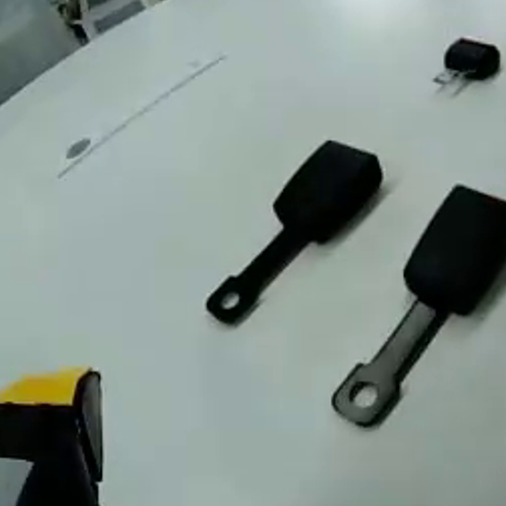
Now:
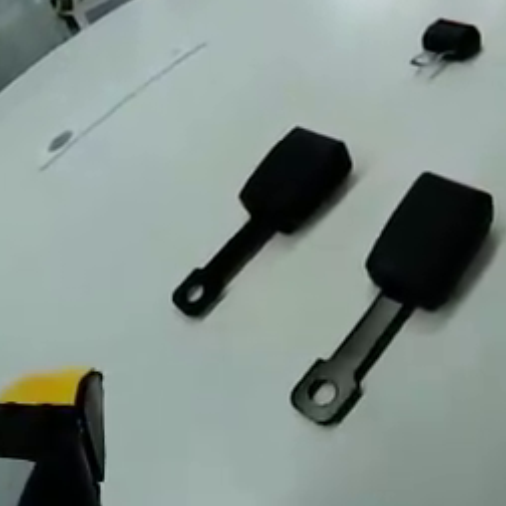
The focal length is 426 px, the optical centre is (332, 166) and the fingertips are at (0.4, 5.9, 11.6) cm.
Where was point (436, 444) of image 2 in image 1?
[473, 445]
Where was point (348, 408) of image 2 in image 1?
[388, 410]
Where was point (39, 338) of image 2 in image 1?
[59, 342]
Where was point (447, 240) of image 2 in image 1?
[480, 248]
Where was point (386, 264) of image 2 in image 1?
[423, 271]
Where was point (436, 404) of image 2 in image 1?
[472, 406]
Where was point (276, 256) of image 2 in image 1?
[310, 264]
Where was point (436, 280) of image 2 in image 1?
[472, 286]
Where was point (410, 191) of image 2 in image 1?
[444, 202]
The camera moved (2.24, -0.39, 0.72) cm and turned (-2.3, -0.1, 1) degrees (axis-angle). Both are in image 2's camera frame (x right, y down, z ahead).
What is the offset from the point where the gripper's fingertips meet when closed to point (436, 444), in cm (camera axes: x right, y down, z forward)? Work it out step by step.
Match in image 1: (473, 445)
Lens distortion: too large to triangulate
Estimated depth ≈ 16.4 cm
Right of the camera ≈ 4.9 cm
Down from the camera ≈ 13.0 cm
Offset = (right, down, depth) - fingertips = (4.9, 13.0, 16.4) - (0.4, 5.9, 11.6) = (4.5, 7.1, 4.8) cm
Would the fingertips close on that exact spot? no
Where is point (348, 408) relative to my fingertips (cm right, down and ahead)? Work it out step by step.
Match in image 1: (388, 410)
Lens distortion: too large to triangulate
Estimated depth ≈ 18.6 cm
Right of the camera ≈ 0.8 cm
Down from the camera ≈ 12.0 cm
Offset = (right, down, depth) - fingertips = (0.8, 12.0, 18.6) - (0.4, 5.9, 11.6) = (0.4, 6.1, 7.0) cm
Would the fingertips close on that exact spot? no
